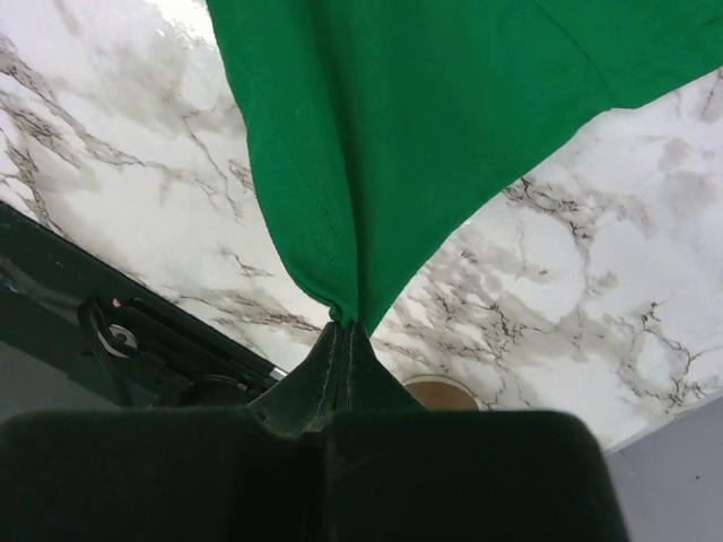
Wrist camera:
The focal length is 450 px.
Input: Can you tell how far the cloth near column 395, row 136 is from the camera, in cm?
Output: 20.7 centimetres.
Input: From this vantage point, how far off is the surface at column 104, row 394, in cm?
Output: 35.9 centimetres.
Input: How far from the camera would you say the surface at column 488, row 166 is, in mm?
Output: 219 millimetres.
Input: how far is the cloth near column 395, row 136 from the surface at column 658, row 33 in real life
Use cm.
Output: 11.8 centimetres.
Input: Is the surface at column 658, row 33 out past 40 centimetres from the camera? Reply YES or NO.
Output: NO.
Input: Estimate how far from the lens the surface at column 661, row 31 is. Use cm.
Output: 18.5 centimetres.
